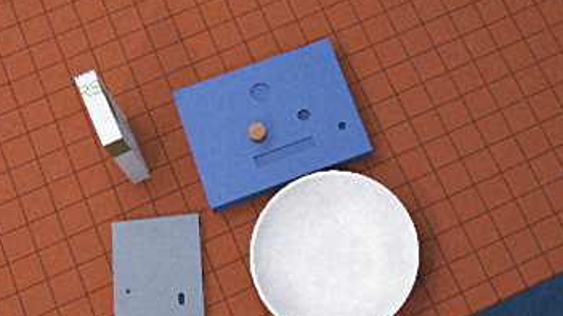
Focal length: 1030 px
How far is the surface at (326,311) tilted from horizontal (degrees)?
Approximately 34 degrees
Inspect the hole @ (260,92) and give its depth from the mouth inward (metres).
Approximately 0.005 m
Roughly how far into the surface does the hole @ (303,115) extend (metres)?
Approximately 0.009 m
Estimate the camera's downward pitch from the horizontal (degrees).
Approximately 74 degrees
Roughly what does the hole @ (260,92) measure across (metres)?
Approximately 0.021 m
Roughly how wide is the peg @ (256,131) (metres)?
Approximately 0.017 m
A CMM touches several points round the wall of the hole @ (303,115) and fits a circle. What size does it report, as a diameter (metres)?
Approximately 0.013 m
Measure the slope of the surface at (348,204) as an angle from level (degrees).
Approximately 36 degrees
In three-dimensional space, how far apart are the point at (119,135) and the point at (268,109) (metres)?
Approximately 0.178 m
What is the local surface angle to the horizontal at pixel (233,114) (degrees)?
Approximately 0 degrees
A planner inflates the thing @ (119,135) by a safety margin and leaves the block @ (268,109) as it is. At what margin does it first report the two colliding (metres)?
Approximately 0.049 m
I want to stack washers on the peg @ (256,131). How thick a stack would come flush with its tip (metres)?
Approximately 0.016 m
